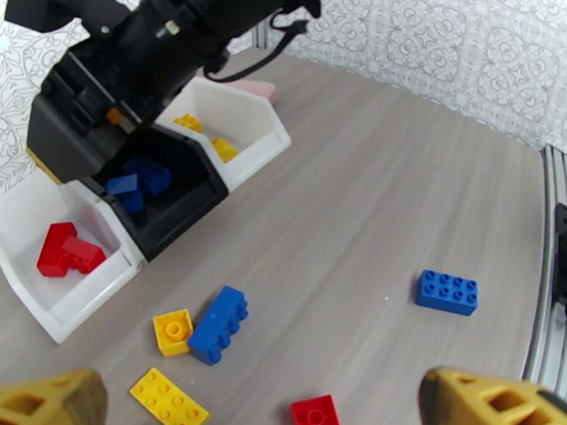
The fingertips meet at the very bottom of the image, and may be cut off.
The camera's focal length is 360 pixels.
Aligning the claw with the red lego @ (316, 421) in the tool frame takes 4.3cm to the right and 15.7cm down.
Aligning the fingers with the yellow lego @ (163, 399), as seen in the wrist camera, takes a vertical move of 16.2cm down.
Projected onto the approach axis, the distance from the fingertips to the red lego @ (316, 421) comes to 8.2cm.
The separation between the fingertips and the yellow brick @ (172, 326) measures 22.0cm.
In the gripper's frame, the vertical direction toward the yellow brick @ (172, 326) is down.
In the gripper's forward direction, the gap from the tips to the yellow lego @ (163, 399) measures 10.5cm.
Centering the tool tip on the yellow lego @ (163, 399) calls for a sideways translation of 7.7cm to the left.
